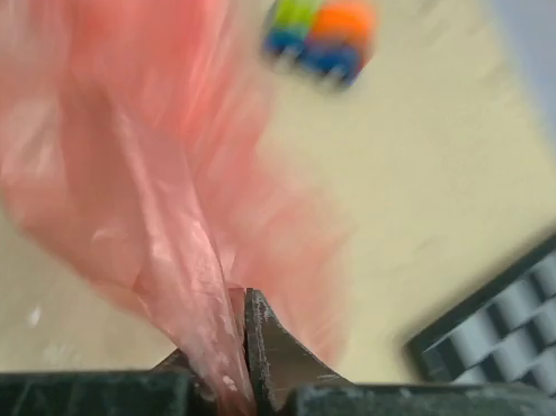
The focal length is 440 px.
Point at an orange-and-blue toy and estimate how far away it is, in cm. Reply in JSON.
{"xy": [326, 35], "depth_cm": 37.9}
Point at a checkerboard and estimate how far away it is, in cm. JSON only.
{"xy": [527, 328], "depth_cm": 39.7}
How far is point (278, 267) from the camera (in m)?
0.242
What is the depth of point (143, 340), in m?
0.298
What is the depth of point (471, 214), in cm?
42.8
